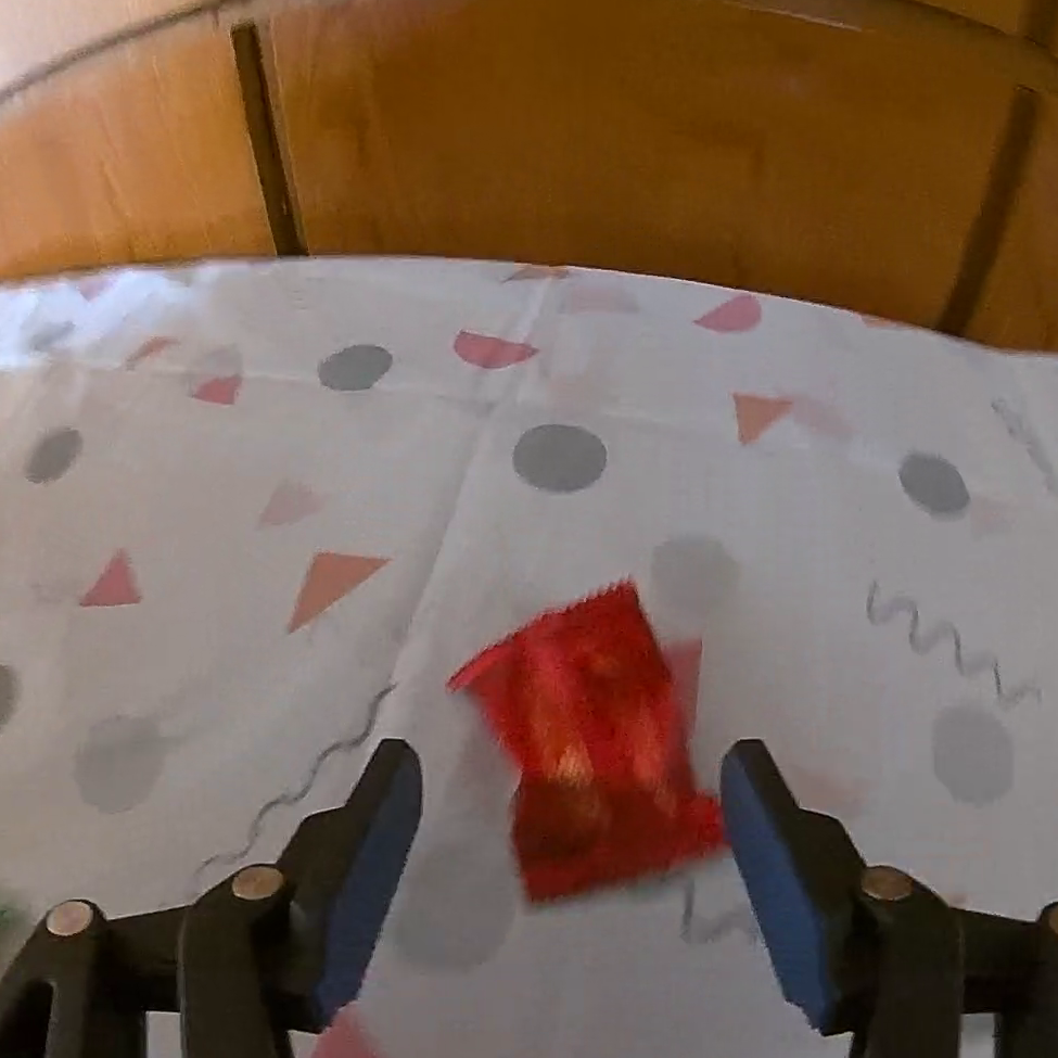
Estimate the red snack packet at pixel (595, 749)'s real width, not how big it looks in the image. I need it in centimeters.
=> Approximately 4.2 cm.
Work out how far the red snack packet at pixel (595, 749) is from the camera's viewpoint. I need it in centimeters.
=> Approximately 14.5 cm.
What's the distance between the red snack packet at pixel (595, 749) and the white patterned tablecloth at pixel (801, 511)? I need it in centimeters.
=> Approximately 11.6 cm.
